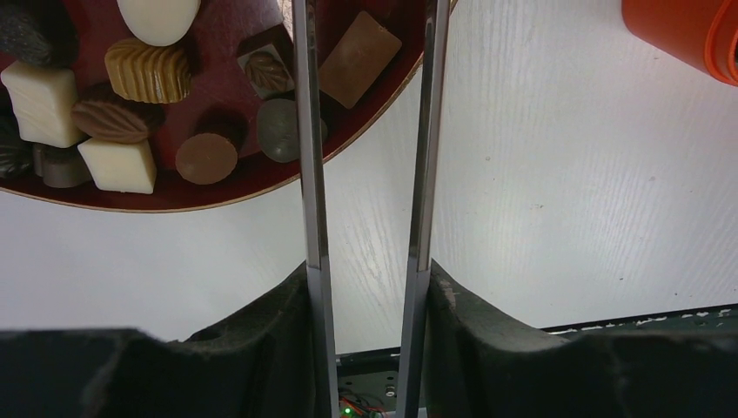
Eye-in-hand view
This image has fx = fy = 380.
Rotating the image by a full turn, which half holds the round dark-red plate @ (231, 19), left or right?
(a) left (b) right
a
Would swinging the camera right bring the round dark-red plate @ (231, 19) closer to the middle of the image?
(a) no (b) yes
a
